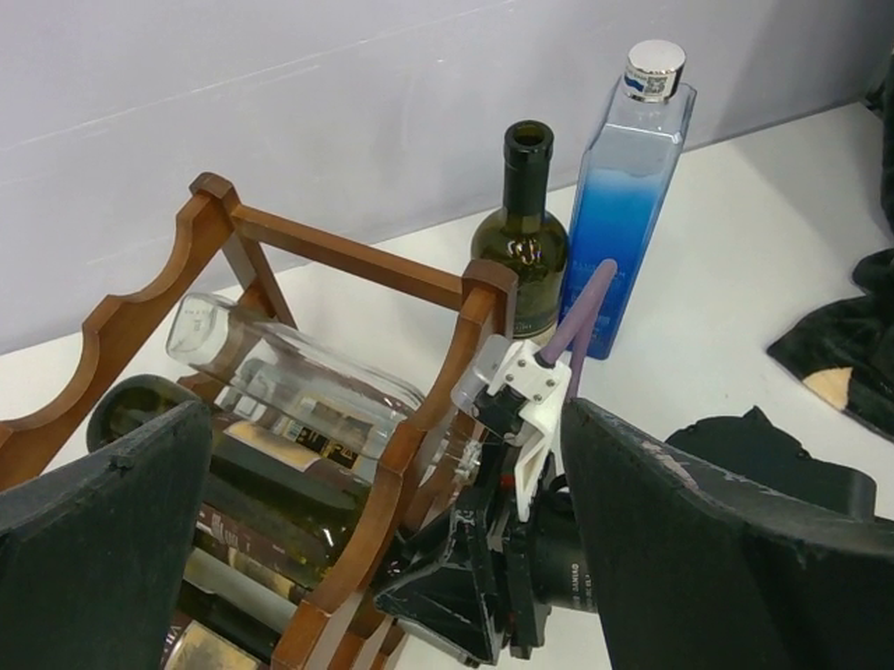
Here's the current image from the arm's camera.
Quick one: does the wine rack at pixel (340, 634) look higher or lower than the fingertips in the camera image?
The wine rack at pixel (340, 634) is lower in the camera image.
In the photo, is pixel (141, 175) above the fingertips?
Yes.
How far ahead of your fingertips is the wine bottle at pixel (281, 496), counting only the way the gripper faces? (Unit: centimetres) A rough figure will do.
8 cm ahead.
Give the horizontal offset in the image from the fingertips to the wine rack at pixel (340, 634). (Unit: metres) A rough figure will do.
Roughly 0.02 m to the left.
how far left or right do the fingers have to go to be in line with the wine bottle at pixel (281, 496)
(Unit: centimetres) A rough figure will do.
From here, 7 cm to the left.
